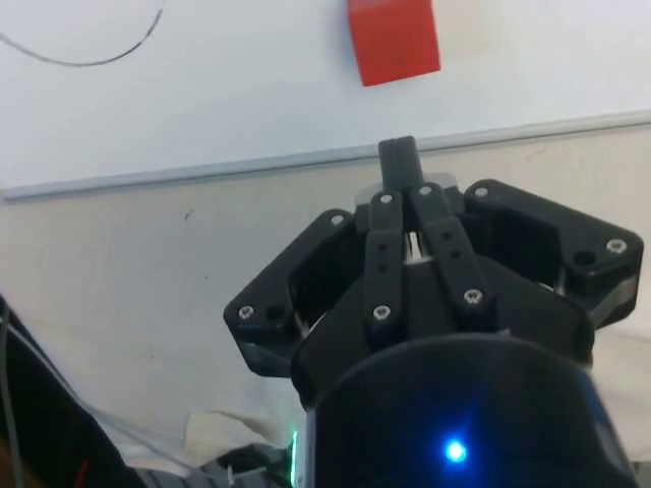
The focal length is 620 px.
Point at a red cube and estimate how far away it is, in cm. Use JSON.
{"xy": [395, 39], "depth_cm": 37.2}
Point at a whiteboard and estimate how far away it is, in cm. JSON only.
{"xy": [224, 90], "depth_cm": 45.7}
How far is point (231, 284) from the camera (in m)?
0.61
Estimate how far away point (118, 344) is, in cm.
68.4
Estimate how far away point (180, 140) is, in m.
0.49
